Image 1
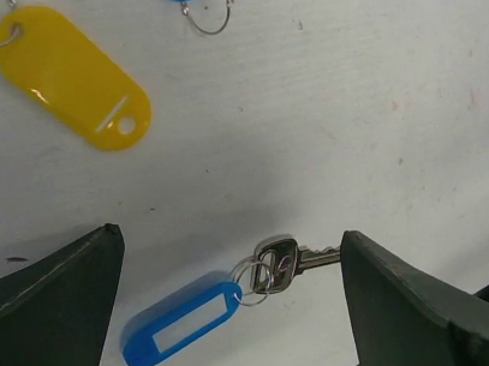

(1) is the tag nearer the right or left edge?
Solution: Left
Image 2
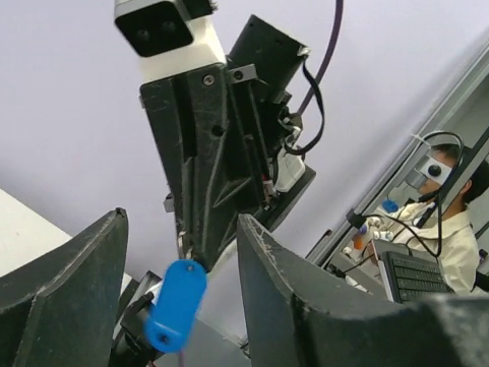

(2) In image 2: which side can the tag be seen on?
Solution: Left
